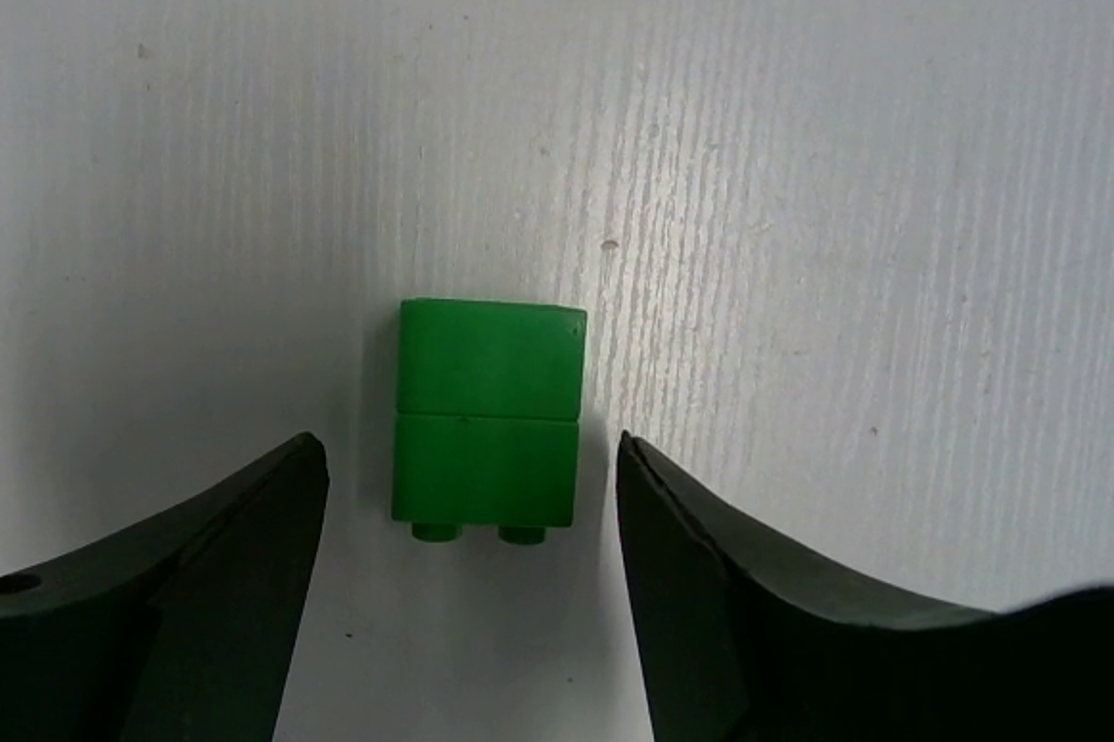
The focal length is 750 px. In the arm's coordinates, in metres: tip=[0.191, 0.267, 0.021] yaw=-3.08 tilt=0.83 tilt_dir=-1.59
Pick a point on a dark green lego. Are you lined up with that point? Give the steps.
Dark green lego: at (489, 372)
Going straight down, the gripper lands at: (469, 453)
Offset right in the picture: about 0.002 m
Offset up in the picture: about 0.018 m
Picture right, in the arm's axes = (cos(yaw), sin(yaw)) = (cos(-3.08), sin(-3.08)) = (-0.998, -0.062)
Picture up, in the arm's axes = (-sin(yaw), cos(yaw)) = (0.062, -0.998)
Move = offset right * picture right + offset up * picture up = 0.002 * (-0.998, -0.062) + 0.018 * (0.062, -0.998) = (-0.001, -0.018) m
New position = tip + move = (0.191, 0.267) + (-0.001, -0.018) = (0.190, 0.249) m
Length of the move = sqrt((-0.001)^2 + (-0.018)^2) = 0.018 m
Lined up (within 0.02 m)? 0.018 < 0.02, so yes
